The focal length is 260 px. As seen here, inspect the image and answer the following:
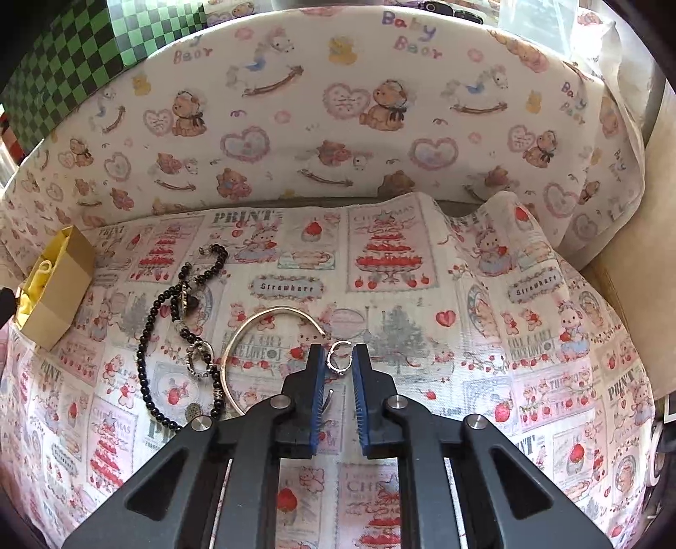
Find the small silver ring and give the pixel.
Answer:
(339, 359)

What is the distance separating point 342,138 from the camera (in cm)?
15.6

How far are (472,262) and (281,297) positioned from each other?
5.07 inches

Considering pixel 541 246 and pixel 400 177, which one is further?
pixel 400 177

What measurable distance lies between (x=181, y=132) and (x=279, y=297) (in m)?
0.142

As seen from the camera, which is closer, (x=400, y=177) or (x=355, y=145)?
(x=355, y=145)

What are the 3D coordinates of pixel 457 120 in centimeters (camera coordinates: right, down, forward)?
(8.1, -11.1, 13.5)

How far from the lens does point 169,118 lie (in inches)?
4.95

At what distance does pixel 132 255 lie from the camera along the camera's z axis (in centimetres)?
17.8

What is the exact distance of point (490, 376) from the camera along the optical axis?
0.358 feet

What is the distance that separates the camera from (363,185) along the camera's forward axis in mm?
192

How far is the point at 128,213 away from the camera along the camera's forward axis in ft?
0.661

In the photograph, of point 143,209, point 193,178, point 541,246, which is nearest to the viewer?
point 541,246

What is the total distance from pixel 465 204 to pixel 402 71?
0.126 metres

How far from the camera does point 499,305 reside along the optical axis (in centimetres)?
14.6

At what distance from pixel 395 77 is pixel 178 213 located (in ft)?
0.690

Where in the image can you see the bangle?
(248, 336)

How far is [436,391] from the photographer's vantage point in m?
0.115

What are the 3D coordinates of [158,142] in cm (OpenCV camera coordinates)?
(-13.8, -11.0, 14.1)
